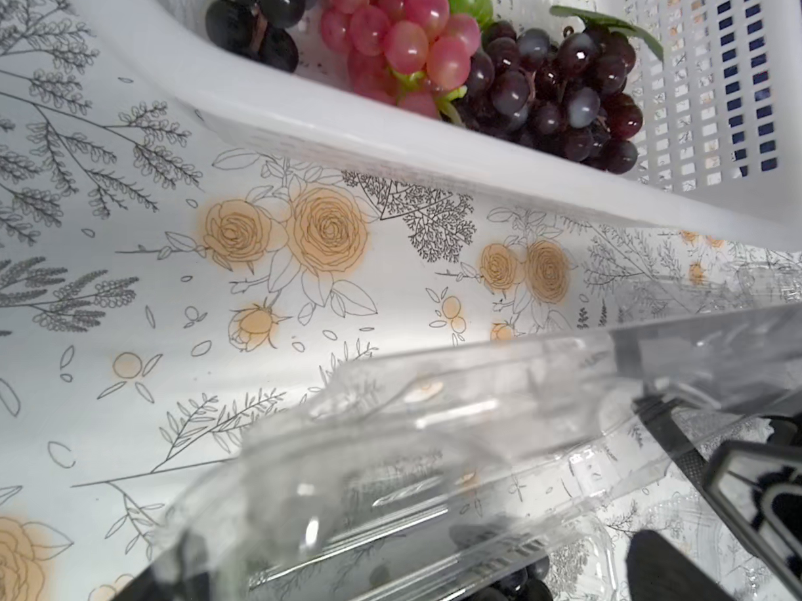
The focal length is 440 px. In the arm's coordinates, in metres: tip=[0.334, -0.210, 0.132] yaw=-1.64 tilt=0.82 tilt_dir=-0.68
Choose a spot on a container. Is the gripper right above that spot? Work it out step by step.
Container: at (452, 462)
Spot straight below the gripper: (275, 468)
Offset right in the picture ≈ 0.092 m
Offset up in the picture ≈ -0.006 m
Picture right, in the arm's axes = (cos(yaw), sin(yaw)) = (cos(-1.64), sin(-1.64)) = (-0.069, -0.998)
Picture up, in the arm's axes = (-sin(yaw), cos(yaw)) = (0.998, -0.069)
Move = offset right * picture right + offset up * picture up = 0.092 * (-0.069, -0.998) + (-0.006) * (0.998, -0.069) = (-0.012, -0.091) m
New position = tip + move = (0.334, -0.210) + (-0.012, -0.091) = (0.322, -0.301) m
Length of the move = sqrt((-0.012)^2 + (-0.091)^2) = 0.092 m
Lined up (within 0.02 m)? 0.092 >= 0.02, so no
